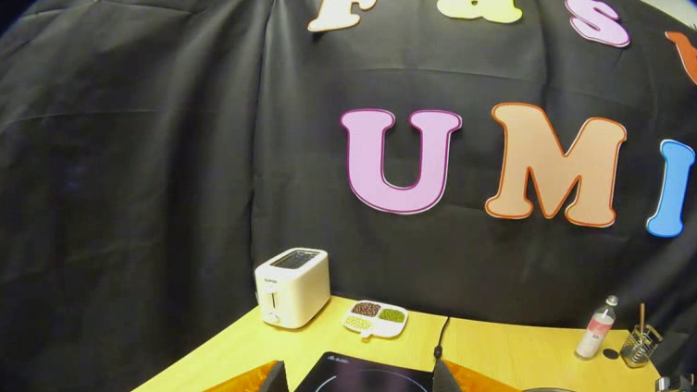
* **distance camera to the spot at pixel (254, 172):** 85.1 cm
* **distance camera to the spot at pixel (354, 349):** 54.8 cm
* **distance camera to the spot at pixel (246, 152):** 83.9 cm
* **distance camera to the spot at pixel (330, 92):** 75.4 cm
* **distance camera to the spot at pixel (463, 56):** 63.0 cm
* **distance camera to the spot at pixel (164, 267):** 63.7 cm
